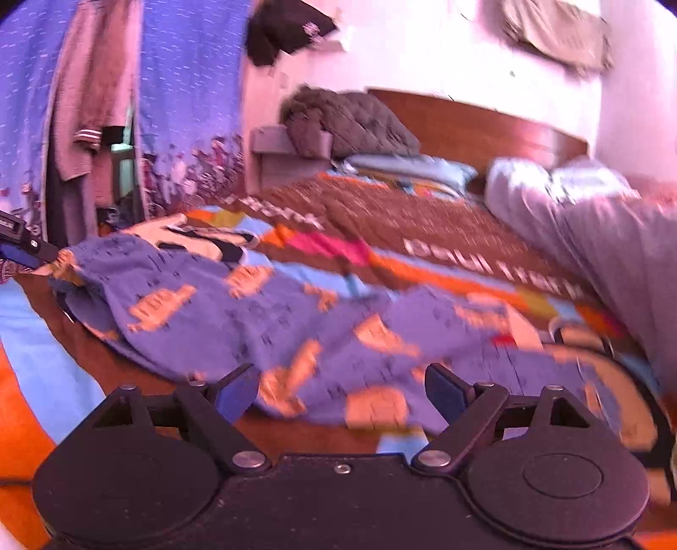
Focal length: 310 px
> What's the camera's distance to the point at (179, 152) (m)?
0.957 m.
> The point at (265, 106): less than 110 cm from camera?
No.
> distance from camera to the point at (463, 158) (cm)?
166.8 cm.
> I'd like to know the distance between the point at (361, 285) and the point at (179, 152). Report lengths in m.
0.956 m.
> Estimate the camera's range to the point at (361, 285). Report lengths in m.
0.414 m.
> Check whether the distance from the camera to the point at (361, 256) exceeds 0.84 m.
No.
